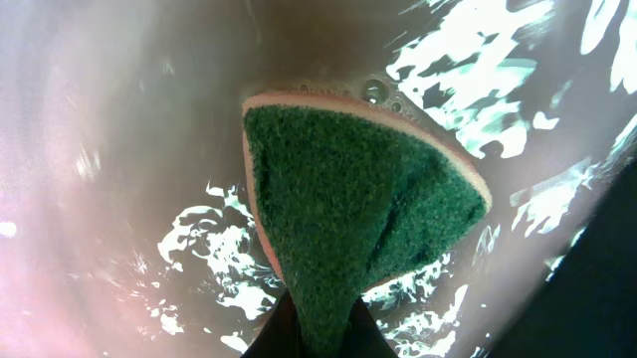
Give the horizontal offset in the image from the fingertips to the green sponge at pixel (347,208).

0.8 centimeters to the right.

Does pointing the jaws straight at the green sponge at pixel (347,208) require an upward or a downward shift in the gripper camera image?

Up.

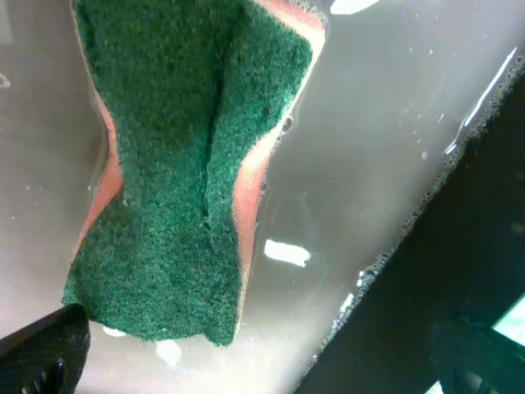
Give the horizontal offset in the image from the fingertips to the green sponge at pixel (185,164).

1.6 centimeters to the left.

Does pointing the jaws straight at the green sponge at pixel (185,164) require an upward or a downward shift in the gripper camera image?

Up.

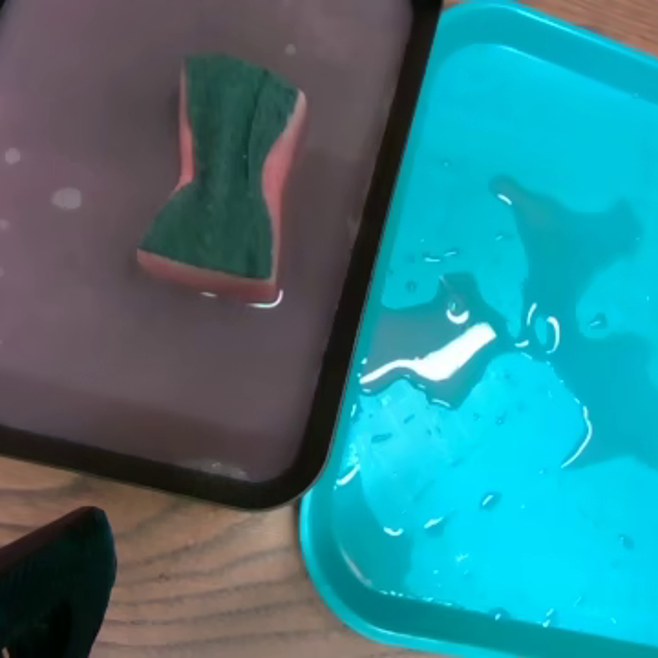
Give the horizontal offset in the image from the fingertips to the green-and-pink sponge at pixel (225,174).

6.9 centimeters to the left.

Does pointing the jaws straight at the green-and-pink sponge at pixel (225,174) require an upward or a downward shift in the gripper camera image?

Up.

